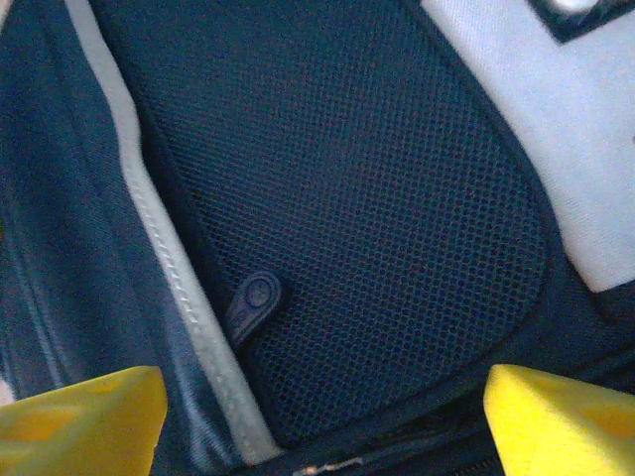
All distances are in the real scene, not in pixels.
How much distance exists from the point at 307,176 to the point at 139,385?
3.48 inches

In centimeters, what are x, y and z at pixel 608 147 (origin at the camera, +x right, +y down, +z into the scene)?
(8.8, -2.9, 11.7)

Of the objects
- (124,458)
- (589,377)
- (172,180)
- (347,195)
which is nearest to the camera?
(124,458)

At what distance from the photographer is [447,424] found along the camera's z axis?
11.1 cm

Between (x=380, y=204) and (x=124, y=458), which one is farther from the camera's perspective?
(x=380, y=204)

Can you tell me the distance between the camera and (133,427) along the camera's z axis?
0.262 feet

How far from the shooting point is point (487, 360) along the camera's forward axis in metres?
0.11

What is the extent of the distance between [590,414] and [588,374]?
0.05 m

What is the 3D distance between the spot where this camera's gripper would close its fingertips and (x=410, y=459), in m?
0.04

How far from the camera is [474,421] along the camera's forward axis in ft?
0.36

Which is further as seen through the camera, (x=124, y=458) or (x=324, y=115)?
(x=324, y=115)

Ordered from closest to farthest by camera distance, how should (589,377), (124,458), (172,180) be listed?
1. (124,458)
2. (589,377)
3. (172,180)

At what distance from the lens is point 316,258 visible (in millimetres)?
134

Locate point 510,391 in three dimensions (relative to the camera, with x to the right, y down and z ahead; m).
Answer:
(0.041, 0.032, 0.082)

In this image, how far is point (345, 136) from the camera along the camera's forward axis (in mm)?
142

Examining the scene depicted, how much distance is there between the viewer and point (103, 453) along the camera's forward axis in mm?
69

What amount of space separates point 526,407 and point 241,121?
0.14 m

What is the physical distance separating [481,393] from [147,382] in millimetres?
88

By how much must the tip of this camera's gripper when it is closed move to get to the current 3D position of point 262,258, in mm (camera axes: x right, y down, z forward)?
(-22, -29, 47)

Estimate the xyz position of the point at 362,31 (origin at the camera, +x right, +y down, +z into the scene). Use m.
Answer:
(0.017, -0.081, 0.149)

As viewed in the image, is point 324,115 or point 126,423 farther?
point 324,115

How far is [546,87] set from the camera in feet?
0.41

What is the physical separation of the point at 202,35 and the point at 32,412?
0.16 metres

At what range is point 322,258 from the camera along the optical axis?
0.13 meters

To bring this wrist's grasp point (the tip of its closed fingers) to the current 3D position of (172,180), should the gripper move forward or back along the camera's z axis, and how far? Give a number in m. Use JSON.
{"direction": "forward", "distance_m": 0.066}

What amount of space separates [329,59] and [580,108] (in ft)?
0.29

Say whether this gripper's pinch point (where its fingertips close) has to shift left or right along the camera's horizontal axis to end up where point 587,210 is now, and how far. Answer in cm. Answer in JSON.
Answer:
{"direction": "right", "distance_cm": 7.9}
